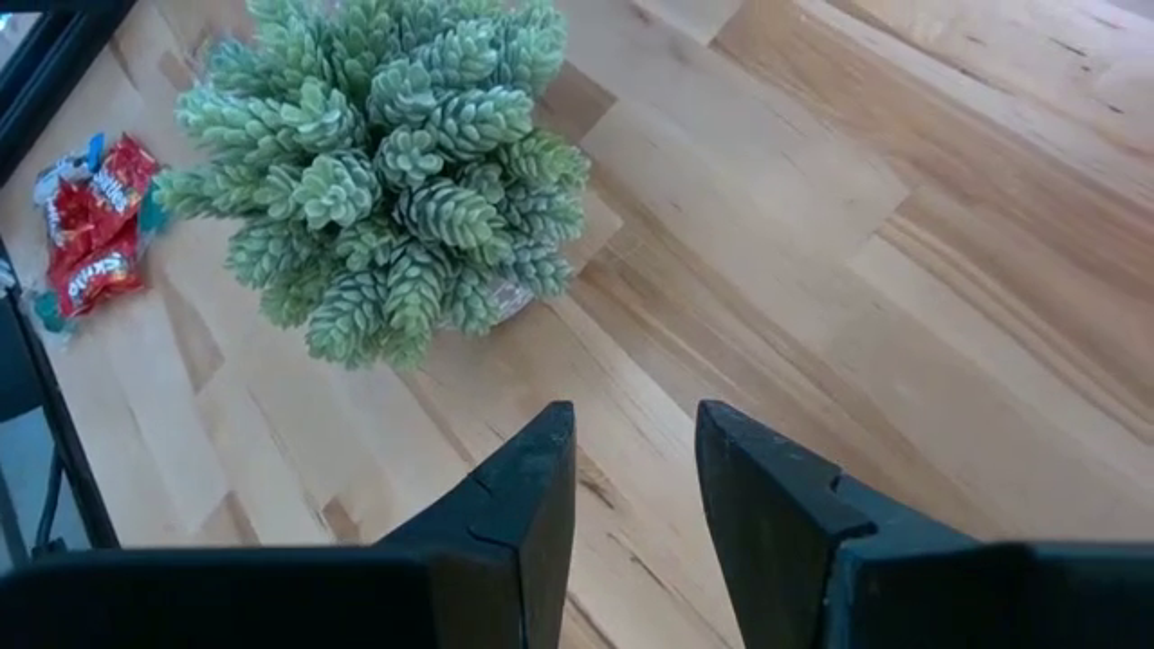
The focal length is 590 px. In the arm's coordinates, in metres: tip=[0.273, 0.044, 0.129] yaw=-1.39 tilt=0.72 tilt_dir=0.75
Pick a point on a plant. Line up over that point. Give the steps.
Plant: at (390, 163)
Going straight down, the gripper lands at: (765, 445)
Offset right in the picture ≈ -0.085 m
Offset up in the picture ≈ 0.080 m
Picture right, in the arm's axes = (cos(yaw), sin(yaw)) = (cos(-1.39), sin(-1.39)) = (0.180, -0.984)
Picture up, in the arm's axes = (-sin(yaw), cos(yaw)) = (0.984, 0.180)
Move = offset right × picture right + offset up × picture up = -0.085 × (0.180, -0.984) + 0.080 × (0.984, 0.180) = (0.063, 0.098) m
Target = tip + move = (0.273, 0.044) + (0.063, 0.098) = (0.336, 0.142) m
Length of the move = √(0.063² + 0.098²) = 0.117 m
Lined up before moving (within 0.02 m)? 0.117 ≥ 0.02, so no
